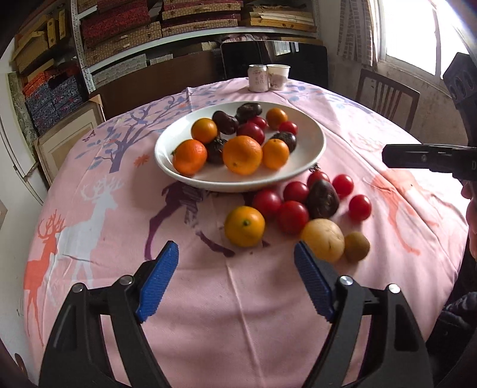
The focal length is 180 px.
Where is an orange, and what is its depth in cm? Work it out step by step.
Location: (241, 152)
Edges: (223, 148), (261, 161)
Apparent size = sqrt((261 - 223)^2 + (161 - 148)^2) = 40 px
Real size: about 4.6 cm
Depth = focal length * real size / apparent size = 180 * 4.6 / 40 = 20.7 cm
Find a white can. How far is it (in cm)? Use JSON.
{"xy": [257, 72], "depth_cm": 46.2}
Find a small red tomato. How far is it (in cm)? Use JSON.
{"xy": [360, 208], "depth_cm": 16.0}
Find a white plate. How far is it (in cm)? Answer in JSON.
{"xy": [310, 148], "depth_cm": 24.2}
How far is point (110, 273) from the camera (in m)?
0.15
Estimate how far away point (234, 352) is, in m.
0.10
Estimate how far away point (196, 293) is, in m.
0.14
